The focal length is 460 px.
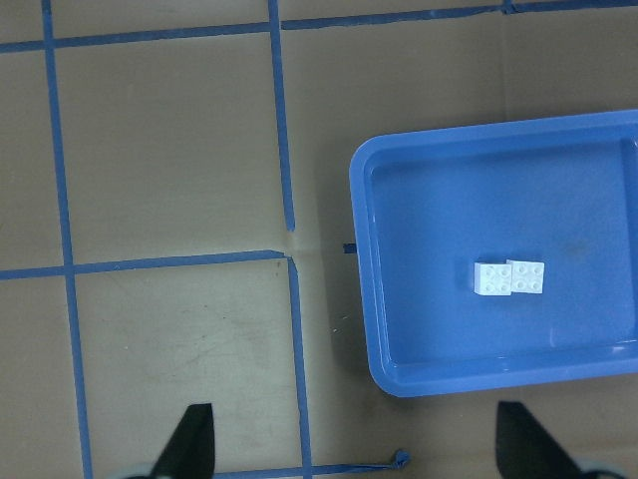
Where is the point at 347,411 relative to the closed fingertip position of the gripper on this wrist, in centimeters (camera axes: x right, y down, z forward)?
(1.4, 13.0, 34.3)

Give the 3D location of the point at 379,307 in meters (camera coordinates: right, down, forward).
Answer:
(0.059, 0.073, 0.490)

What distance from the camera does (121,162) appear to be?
0.495 meters

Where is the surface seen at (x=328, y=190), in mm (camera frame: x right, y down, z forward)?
(5, -52, 495)

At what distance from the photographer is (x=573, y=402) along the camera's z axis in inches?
19.70

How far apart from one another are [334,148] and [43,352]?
38.8 centimetres

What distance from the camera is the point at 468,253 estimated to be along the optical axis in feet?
1.623

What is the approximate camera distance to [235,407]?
50.4 cm

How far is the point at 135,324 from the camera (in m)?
0.501

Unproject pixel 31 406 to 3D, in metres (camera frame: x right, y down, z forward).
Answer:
(-0.321, 0.185, 0.505)

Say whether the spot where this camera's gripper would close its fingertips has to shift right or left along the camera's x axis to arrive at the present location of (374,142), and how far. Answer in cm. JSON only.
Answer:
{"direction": "right", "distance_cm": 3.7}

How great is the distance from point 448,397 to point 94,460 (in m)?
0.395

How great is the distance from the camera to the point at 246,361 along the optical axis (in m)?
0.502

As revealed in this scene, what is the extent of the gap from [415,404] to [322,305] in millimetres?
148

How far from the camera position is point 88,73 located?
19.36 inches

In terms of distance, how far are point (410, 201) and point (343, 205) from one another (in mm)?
71

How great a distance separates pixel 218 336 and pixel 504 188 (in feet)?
1.136

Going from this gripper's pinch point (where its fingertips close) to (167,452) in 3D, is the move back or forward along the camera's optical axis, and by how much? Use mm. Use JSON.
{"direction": "back", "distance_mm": 45}

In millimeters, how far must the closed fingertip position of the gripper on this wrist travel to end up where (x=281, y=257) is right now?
344

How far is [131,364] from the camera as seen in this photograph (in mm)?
503

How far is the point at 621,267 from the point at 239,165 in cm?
42.4

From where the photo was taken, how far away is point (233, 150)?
494 millimetres
